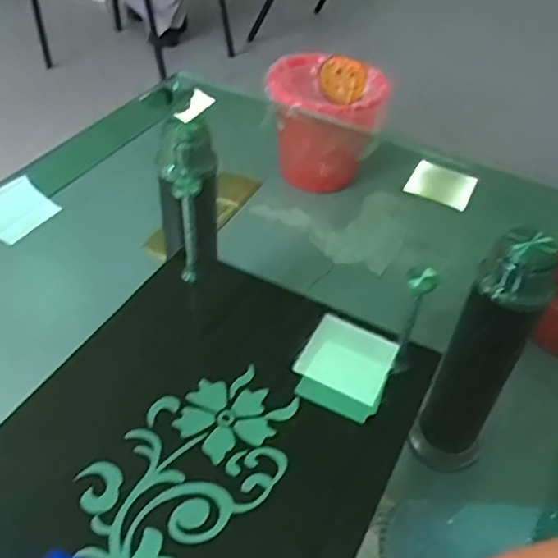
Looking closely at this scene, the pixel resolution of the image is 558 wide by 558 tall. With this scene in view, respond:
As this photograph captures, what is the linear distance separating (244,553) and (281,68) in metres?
1.056

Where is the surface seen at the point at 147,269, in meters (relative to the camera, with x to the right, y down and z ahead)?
(-0.268, -0.019, 1.177)

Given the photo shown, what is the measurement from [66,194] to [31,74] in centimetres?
106.2

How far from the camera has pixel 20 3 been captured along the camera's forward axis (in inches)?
70.52

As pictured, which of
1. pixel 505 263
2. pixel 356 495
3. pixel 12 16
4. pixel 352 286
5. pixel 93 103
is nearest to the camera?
pixel 505 263

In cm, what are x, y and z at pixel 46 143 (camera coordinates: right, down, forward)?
(-80.6, -47.1, 200.1)

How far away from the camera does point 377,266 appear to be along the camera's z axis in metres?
1.250

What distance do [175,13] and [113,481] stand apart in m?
1.871

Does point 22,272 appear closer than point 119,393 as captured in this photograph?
No

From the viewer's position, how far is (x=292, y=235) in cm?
136.1

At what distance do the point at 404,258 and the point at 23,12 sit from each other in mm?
1420

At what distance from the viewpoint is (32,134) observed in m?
1.974

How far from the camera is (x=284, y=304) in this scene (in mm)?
839

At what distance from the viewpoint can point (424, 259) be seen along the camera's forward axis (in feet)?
4.386

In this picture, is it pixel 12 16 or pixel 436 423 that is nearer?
pixel 436 423

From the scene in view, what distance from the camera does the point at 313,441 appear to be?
0.816 metres

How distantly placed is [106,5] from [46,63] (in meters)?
0.691

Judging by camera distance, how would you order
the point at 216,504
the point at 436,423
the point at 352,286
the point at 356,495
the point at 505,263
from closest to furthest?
the point at 216,504 → the point at 505,263 → the point at 356,495 → the point at 436,423 → the point at 352,286

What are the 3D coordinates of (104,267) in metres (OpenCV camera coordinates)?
(-0.356, -0.024, 1.178)

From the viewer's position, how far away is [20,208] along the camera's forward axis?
1069mm

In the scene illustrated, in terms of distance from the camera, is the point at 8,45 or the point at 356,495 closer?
the point at 356,495

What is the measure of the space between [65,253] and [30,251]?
0.064 metres

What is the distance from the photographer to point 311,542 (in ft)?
2.671
